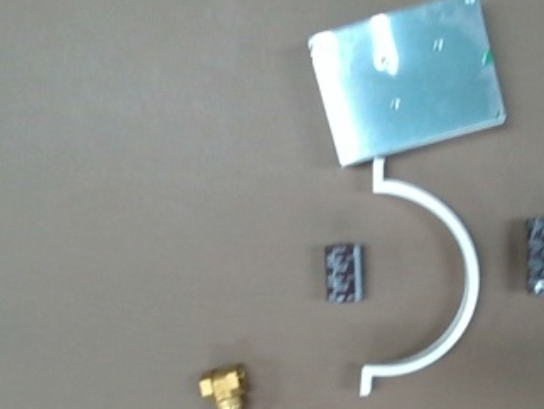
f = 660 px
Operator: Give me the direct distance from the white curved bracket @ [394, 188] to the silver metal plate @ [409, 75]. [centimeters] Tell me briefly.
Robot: Approximately 8.7 cm.
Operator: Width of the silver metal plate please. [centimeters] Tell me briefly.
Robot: Looks like 13.1 cm.
